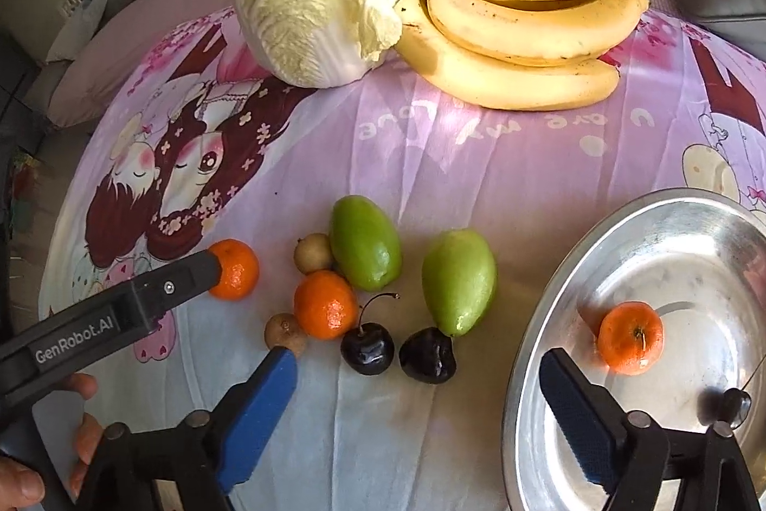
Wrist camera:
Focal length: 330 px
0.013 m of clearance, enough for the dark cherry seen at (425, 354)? no
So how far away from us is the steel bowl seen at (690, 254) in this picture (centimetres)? I'd say 15.6 cm.
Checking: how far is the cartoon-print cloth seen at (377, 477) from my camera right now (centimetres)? I'd estimate 15.6 cm.
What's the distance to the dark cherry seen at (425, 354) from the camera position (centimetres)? Looks like 15.7 cm.
